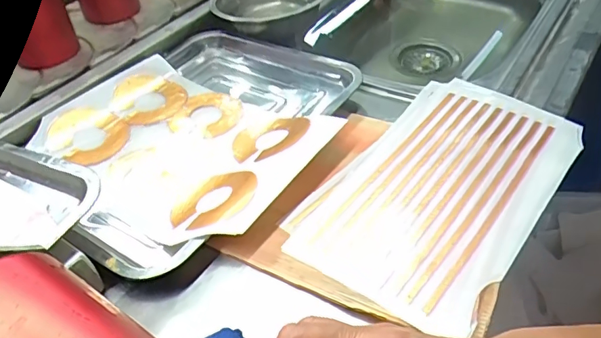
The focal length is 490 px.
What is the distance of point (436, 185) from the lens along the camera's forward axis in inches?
17.36

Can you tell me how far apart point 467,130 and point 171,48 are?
1.291ft

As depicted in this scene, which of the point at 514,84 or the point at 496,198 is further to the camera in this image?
the point at 514,84

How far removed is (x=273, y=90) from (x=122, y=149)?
19.8 centimetres

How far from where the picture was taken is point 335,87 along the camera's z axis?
59.2cm

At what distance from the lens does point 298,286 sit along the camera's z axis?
0.38 metres

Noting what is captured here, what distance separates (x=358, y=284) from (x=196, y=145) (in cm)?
24.5

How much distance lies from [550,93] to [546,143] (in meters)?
0.10

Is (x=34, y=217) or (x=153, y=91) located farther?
(x=153, y=91)

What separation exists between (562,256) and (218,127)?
781 mm

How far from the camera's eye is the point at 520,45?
0.60 meters

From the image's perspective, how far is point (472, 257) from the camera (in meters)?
0.37

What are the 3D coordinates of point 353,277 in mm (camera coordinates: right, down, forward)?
(40, 83, 374)

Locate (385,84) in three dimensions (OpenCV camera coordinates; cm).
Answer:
(10.3, -10.2, 59.3)

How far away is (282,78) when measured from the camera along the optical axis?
0.63 meters

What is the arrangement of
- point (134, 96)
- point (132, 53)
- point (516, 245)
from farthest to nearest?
1. point (132, 53)
2. point (134, 96)
3. point (516, 245)

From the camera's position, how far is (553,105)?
51.8 centimetres

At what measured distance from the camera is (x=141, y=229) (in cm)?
43.9

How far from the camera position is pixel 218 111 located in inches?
22.18

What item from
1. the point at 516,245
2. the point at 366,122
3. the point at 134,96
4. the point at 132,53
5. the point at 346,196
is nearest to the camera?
the point at 516,245

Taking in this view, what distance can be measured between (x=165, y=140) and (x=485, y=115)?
33.9 centimetres

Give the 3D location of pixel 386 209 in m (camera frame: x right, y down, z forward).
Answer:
(0.075, 0.036, 0.425)

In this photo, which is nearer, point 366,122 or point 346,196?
point 346,196
